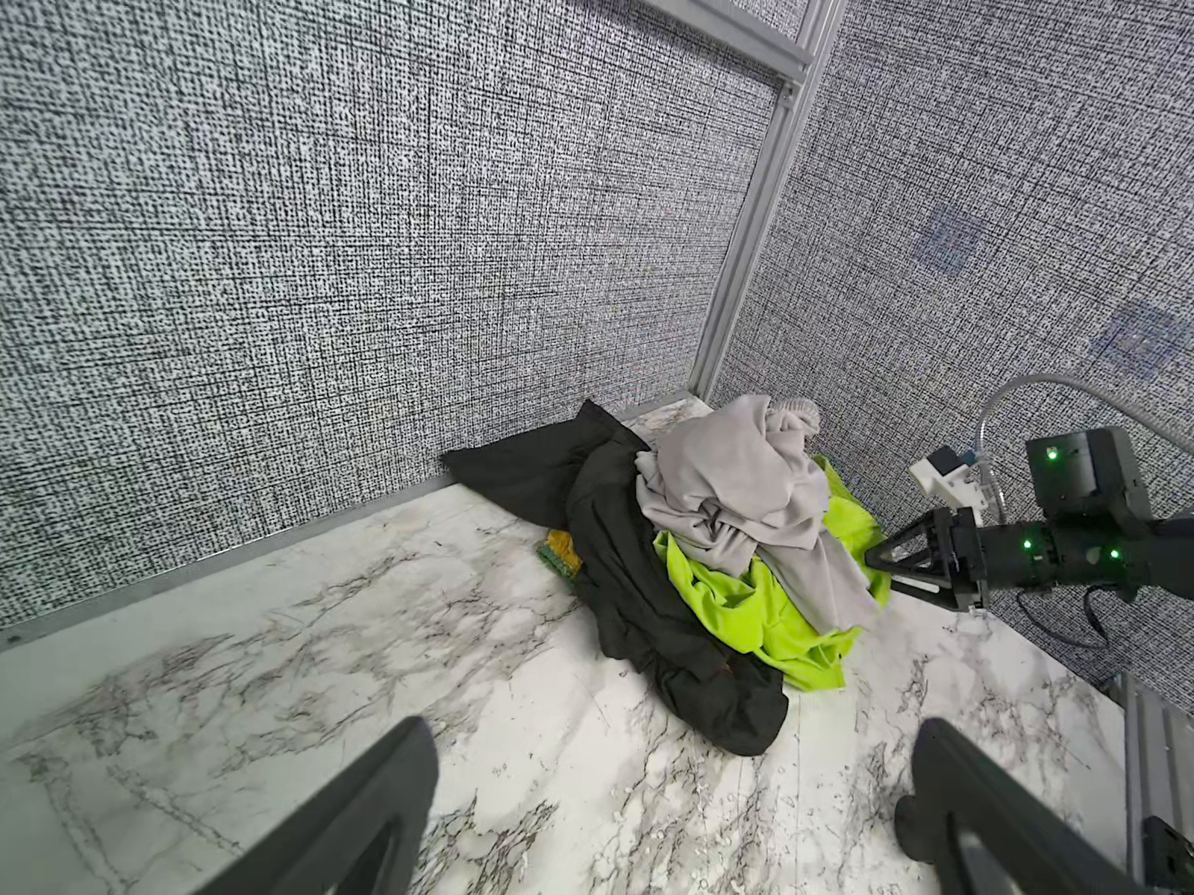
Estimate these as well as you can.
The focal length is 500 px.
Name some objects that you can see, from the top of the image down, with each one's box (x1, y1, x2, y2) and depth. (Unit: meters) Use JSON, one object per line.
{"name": "gray cloth", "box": [636, 395, 880, 633], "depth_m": 0.455}
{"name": "black cloth", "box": [443, 401, 788, 756], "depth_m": 0.524}
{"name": "neon yellow cloth", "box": [654, 456, 890, 691], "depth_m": 0.435}

